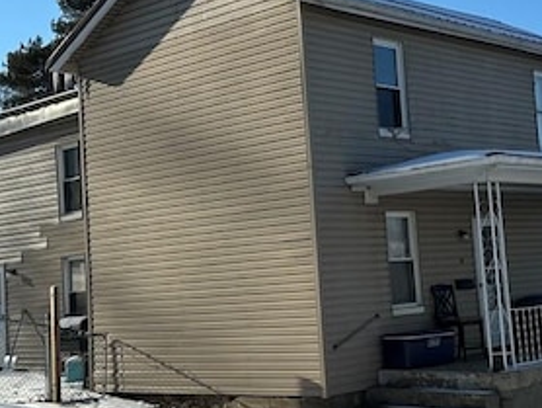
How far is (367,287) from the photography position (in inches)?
553

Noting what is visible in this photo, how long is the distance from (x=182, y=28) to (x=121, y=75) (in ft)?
5.45

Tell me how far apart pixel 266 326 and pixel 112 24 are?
6.21 meters

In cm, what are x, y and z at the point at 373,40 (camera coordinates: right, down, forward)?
(161, -258, 1482)

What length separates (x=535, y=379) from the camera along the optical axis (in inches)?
505

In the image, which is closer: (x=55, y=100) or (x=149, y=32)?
(x=149, y=32)

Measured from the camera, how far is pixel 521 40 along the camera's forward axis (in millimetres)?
17323

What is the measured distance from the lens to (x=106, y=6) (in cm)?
1641

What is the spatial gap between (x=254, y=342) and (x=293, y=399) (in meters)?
1.11

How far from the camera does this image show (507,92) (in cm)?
1745

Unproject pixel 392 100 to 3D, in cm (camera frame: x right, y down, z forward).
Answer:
(196, -166, 1515)

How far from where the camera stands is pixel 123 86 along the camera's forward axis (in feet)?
54.3

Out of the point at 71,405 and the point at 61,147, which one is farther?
the point at 61,147

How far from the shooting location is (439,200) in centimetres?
1554

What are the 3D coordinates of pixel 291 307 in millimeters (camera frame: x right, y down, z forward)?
(301, 1472, 13667)

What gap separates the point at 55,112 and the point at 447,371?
984cm

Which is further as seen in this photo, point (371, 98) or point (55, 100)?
point (55, 100)

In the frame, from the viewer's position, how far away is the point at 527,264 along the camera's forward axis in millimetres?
17347

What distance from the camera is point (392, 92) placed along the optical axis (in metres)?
15.2

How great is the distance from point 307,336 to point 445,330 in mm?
2714

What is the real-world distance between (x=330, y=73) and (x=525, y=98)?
5.57 meters
